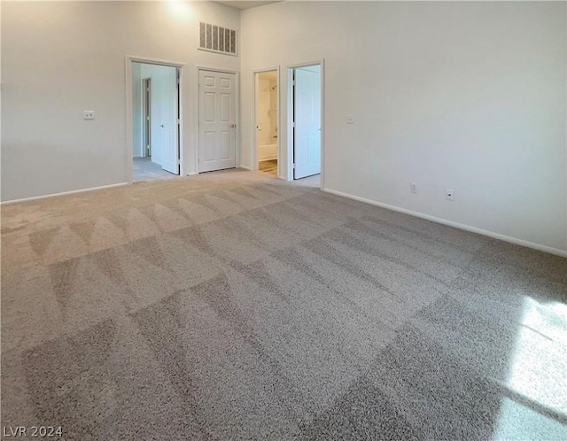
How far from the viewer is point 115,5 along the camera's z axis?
544cm

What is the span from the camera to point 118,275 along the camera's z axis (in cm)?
277

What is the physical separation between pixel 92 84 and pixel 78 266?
3.63m

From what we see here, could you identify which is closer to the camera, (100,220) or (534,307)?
(534,307)

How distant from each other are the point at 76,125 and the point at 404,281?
16.8ft

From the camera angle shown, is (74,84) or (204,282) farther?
(74,84)

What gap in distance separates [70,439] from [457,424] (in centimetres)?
158

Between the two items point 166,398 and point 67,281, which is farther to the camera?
point 67,281

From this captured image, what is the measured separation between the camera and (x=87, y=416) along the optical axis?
4.91 feet

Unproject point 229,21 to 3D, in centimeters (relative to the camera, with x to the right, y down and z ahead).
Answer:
(-108, -400, 715)

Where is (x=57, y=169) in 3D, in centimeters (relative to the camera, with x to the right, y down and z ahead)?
(-331, -74, 520)

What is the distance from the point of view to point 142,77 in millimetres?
9492

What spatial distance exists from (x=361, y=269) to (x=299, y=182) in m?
3.80

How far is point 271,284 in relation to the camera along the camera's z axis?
8.86 ft

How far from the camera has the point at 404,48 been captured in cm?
454

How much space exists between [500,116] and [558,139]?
0.59 meters

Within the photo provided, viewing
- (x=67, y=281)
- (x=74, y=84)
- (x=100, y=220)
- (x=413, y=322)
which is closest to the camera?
(x=413, y=322)

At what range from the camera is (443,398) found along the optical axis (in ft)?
5.41

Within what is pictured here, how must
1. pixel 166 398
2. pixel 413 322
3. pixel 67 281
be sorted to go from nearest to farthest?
pixel 166 398 < pixel 413 322 < pixel 67 281

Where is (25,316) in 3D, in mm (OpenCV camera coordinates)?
(-1605, 597, 2211)

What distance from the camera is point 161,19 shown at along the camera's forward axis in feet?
20.0

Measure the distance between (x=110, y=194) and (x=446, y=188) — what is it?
4749mm

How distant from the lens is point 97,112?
5492 mm
